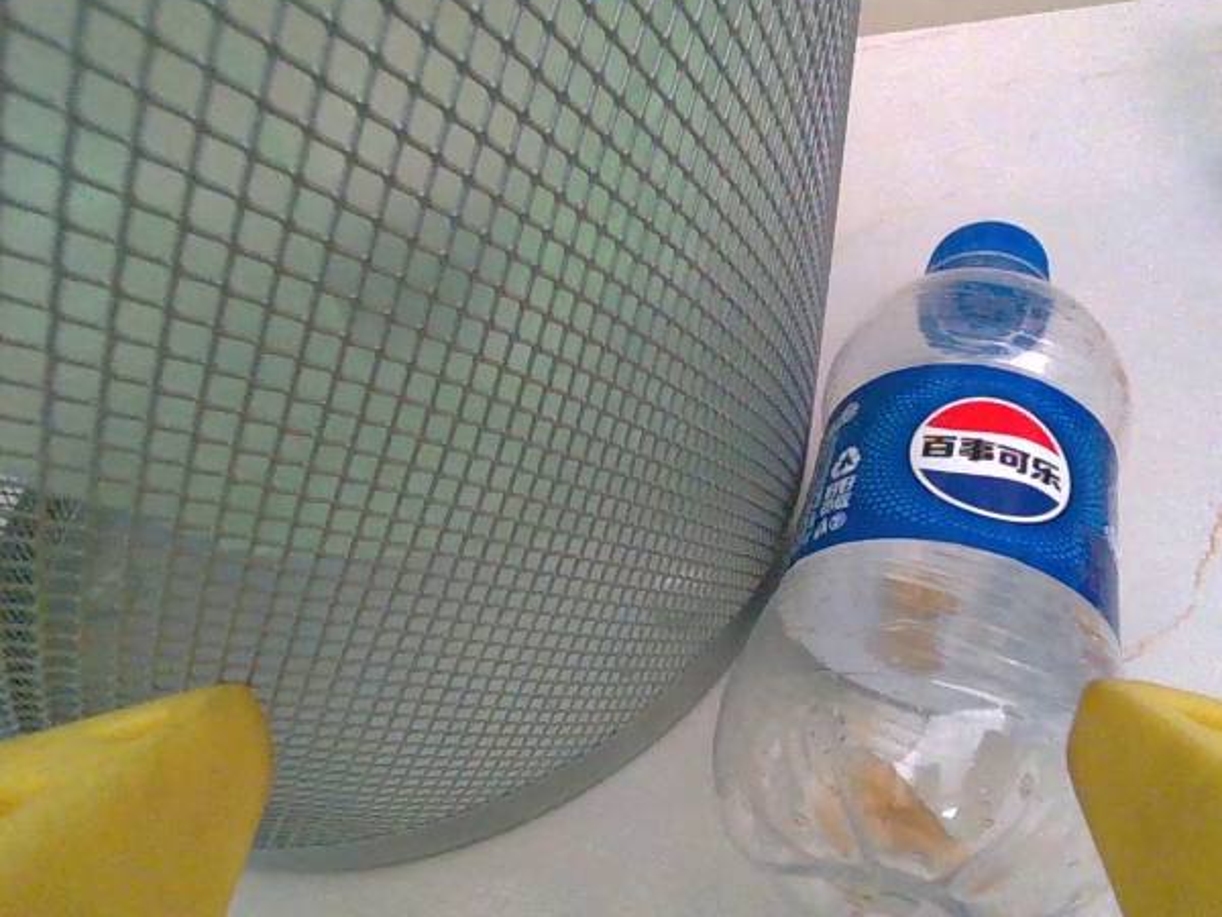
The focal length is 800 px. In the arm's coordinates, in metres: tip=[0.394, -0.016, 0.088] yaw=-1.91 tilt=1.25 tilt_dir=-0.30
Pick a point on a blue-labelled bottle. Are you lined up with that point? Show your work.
Blue-labelled bottle: pixel (958, 571)
Where the gripper would land if lowered straight down: (710, 907)
Error right in the image ≈ 0.043 m
Error up in the image ≈ 0.028 m
Image right, in the arm's axes = (cos(yaw), sin(yaw)) = (cos(-1.91), sin(-1.91)) = (-0.333, -0.943)
Image up, in the arm's axes = (-sin(yaw), cos(yaw)) = (0.943, -0.333)
Move = error right × image right + error up × image up = 0.043 × (-0.333, -0.943) + 0.028 × (0.943, -0.333) = (0.012, -0.050) m
New position = tip + move = (0.394, -0.016) + (0.012, -0.050) = (0.406, -0.066) m
Distance to move = √(0.012² + (-0.050)²) = 0.051 m
Lined up (within 0.02 m)? 0.051 ≥ 0.02, so no
